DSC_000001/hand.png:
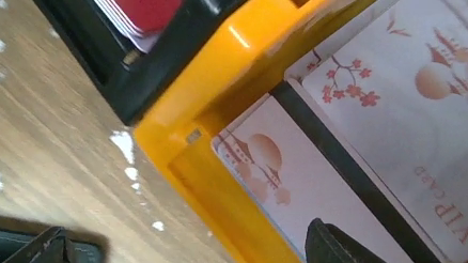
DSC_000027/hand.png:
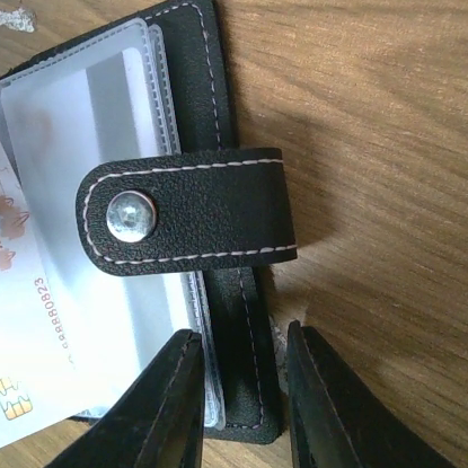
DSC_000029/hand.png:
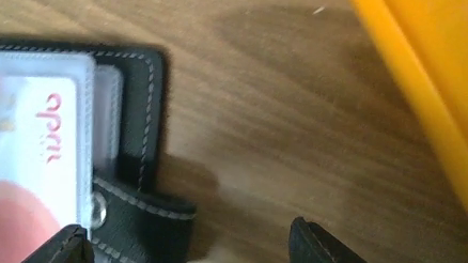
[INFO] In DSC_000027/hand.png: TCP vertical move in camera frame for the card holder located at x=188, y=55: Up.
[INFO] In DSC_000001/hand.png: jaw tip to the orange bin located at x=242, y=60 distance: 4.4 cm.
